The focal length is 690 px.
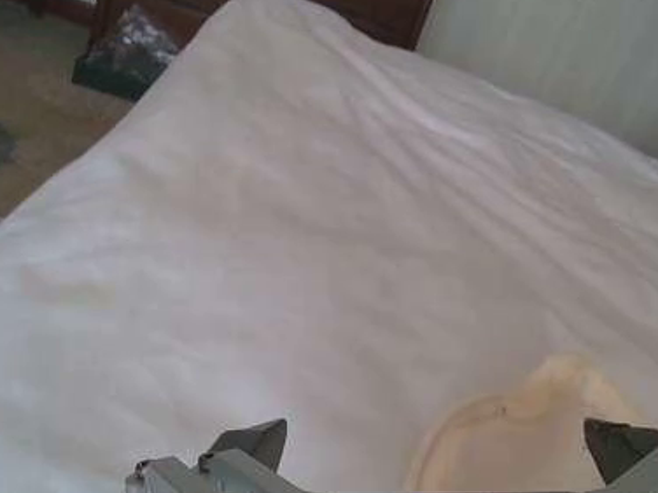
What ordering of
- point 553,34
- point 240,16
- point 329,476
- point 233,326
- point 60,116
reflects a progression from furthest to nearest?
point 553,34
point 60,116
point 240,16
point 233,326
point 329,476

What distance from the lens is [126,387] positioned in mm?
266

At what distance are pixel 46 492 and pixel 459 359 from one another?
0.201m

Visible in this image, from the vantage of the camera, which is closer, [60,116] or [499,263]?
[499,263]

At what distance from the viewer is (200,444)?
0.817ft

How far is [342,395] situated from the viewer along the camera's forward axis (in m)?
0.292

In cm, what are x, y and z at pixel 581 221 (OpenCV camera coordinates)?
(25.4, -2.6, 67.4)

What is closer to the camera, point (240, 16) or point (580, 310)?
point (580, 310)

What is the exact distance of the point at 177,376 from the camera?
278mm

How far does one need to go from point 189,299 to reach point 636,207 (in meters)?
0.672

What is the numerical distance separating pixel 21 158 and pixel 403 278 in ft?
5.386

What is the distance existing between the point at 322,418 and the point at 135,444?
73mm

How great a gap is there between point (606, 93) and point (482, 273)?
10.351ft

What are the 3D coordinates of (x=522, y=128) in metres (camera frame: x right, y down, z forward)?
(0.303, -0.185, 1.062)

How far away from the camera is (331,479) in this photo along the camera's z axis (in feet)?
0.820

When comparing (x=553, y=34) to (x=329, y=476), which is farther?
(x=553, y=34)

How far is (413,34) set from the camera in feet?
8.758

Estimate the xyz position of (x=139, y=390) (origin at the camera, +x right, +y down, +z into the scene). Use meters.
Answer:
(-0.071, 0.055, 0.266)

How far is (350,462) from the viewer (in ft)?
0.855

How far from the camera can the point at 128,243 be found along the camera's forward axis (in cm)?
36.1

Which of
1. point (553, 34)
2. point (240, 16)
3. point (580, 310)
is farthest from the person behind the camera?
point (553, 34)

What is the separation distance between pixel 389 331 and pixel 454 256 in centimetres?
14.0

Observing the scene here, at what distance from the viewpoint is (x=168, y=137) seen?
505 mm
